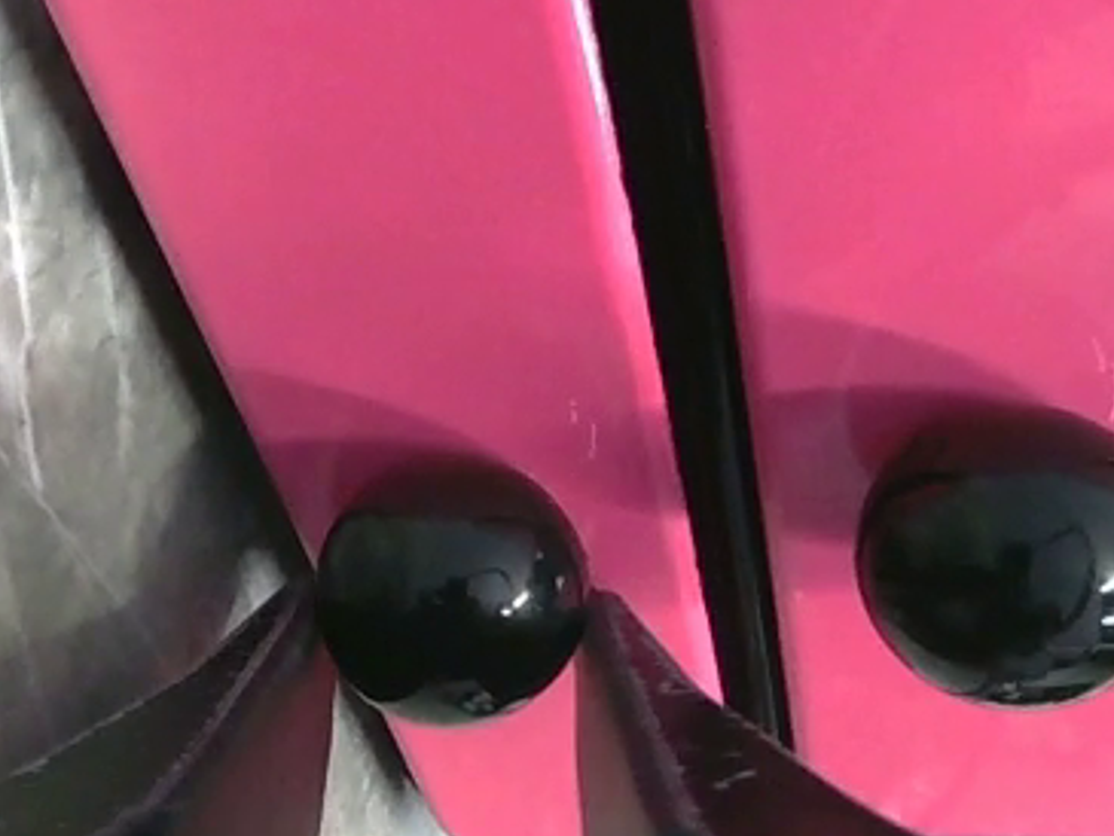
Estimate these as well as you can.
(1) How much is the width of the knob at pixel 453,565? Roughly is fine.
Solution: Around 3 centimeters.
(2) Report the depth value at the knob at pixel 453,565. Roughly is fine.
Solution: Around 12 centimeters.
